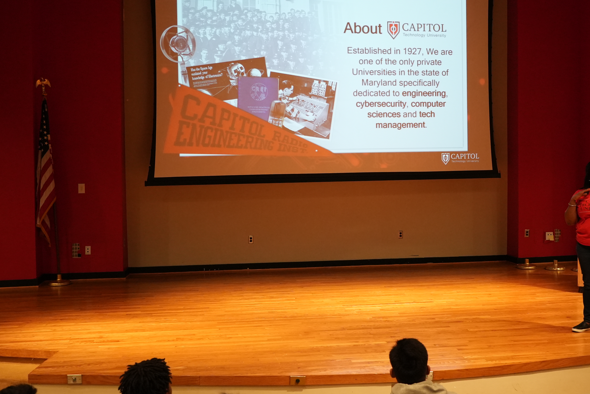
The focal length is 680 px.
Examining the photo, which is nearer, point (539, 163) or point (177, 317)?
point (177, 317)

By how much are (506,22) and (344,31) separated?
2107mm

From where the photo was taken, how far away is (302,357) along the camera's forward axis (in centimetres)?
450

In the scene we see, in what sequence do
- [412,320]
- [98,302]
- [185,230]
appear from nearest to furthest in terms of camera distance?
[412,320]
[98,302]
[185,230]

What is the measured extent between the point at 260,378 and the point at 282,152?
12.6 feet

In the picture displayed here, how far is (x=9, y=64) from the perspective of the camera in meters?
7.16

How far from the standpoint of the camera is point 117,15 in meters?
7.48

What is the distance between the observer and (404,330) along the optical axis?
17.0 feet

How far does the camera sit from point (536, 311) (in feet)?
18.7

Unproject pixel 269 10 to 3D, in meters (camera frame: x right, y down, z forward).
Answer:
(-0.27, -2.07, 7.50)

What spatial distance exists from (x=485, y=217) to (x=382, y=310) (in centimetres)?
290

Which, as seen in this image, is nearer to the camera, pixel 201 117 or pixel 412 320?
pixel 412 320

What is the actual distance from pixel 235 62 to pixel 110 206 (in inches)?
81.8

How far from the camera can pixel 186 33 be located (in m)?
7.47

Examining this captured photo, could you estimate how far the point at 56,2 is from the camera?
743 cm

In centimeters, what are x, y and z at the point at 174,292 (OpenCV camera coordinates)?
(-119, 95, 693)

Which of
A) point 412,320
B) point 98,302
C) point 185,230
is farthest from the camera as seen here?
point 185,230

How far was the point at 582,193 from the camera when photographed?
16.1 feet

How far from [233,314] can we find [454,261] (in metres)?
3.47

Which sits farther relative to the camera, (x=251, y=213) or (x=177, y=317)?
(x=251, y=213)

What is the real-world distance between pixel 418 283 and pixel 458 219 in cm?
146

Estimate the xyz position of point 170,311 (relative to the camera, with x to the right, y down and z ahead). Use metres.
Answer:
(-1.07, 1.00, 6.04)

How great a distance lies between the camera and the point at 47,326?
5626 mm
